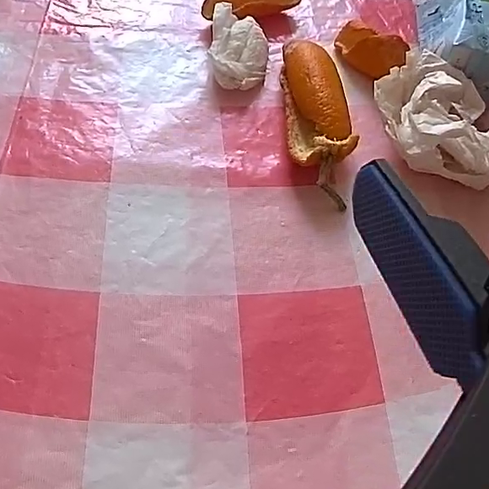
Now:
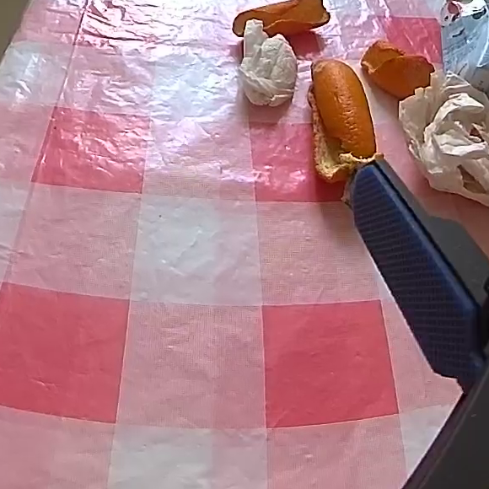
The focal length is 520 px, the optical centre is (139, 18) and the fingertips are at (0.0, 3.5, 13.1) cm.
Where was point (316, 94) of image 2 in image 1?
[288, 76]
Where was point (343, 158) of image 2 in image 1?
[317, 141]
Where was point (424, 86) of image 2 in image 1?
[399, 65]
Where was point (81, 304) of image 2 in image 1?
[49, 297]
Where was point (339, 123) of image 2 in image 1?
[312, 105]
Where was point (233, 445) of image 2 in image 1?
[213, 439]
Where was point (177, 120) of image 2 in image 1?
[146, 106]
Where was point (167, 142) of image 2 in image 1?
[135, 129]
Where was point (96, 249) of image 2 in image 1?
[64, 241]
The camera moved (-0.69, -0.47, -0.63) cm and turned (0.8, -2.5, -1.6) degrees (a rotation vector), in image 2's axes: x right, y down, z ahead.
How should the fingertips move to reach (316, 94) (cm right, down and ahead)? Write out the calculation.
Match in image 1: (288, 76)
Lens distortion: small
Without the rotation = (288, 76) rotated by (-0.8, 2.5, 1.6) degrees = (311, 89)
Parallax in x = 311 − 316 = -5 px, too small to triangulate
Estimated depth ≈ 27.4 cm
Right of the camera ≈ 9.8 cm
Down from the camera ≈ 4.2 cm
From the fingertips = (right, down, depth) − fingertips = (9.8, 4.2, 27.4) − (0.0, 3.5, 13.1) = (9.8, 0.7, 14.3) cm
Between the fingers? no
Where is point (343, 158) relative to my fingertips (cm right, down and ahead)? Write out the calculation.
Match in image 1: (317, 141)
Lens distortion: too large to triangulate
Estimated depth ≈ 23.4 cm
Right of the camera ≈ 10.0 cm
Down from the camera ≈ 6.9 cm
From the fingertips = (right, down, depth) − fingertips = (10.0, 6.9, 23.4) − (0.0, 3.5, 13.1) = (10.0, 3.4, 10.3) cm
Between the fingers? no
